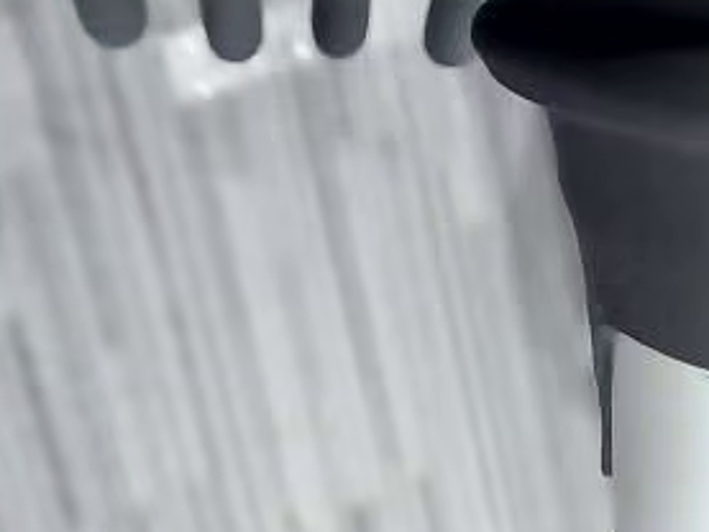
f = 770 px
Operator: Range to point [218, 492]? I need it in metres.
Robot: 0.688 m
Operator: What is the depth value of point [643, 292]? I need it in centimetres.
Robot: 11.0 cm
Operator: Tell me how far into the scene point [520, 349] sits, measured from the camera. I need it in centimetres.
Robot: 78.8 cm
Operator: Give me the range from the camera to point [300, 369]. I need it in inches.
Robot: 27.5 in
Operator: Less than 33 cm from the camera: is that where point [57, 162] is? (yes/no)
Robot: no
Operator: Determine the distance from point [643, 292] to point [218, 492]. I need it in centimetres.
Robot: 63.1 cm
